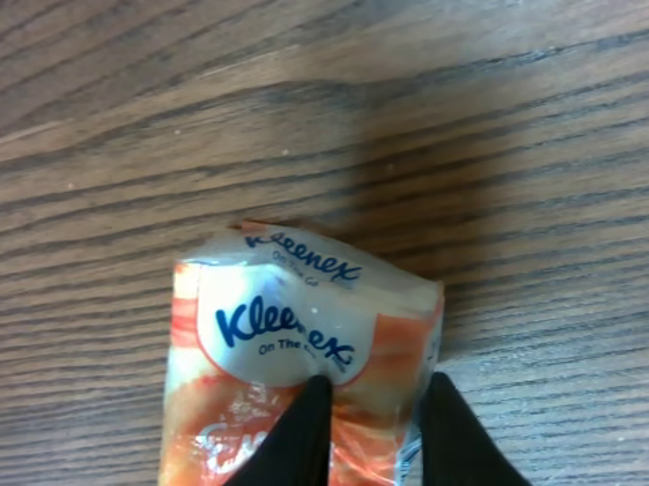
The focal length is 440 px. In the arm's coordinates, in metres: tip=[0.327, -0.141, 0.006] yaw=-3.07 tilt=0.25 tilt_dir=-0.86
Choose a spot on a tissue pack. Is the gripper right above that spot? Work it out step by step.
Tissue pack: at (298, 331)
Going straight down, the gripper lands at: (366, 399)
Gap right in the picture ~ -0.013 m
Gap up in the picture ~ 0.017 m
Picture right, in the arm's axes = (cos(yaw), sin(yaw)) = (cos(-3.07), sin(-3.07)) = (-0.997, -0.072)
Picture up, in the arm's axes = (-sin(yaw), cos(yaw)) = (0.072, -0.997)
Move = gap right * picture right + gap up * picture up = -0.013 * (-0.997, -0.072) + 0.017 * (0.072, -0.997) = (0.014, -0.016) m
New position = tip + move = (0.327, -0.141) + (0.014, -0.016) = (0.341, -0.157) m
Length of the move = sqrt(0.014**2 + (-0.016)**2) = 0.021 m
Lined up (within 0.02 m)? 0.021 >= 0.02, so no
